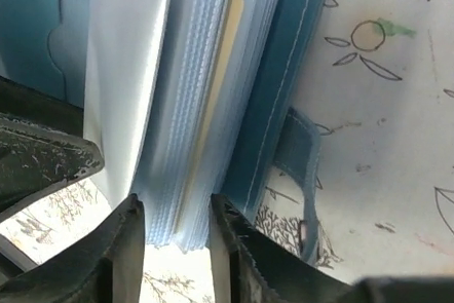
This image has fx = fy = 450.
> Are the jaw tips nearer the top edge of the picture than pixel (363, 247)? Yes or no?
Yes.
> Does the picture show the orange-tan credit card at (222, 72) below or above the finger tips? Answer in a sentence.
In the picture, the orange-tan credit card at (222, 72) is above the finger tips.
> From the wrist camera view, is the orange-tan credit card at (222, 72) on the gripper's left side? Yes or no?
No
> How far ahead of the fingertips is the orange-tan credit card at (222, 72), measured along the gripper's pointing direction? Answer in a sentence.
In the pointing direction, the distance still to close between the jaws and the orange-tan credit card at (222, 72) is 1.6 cm.
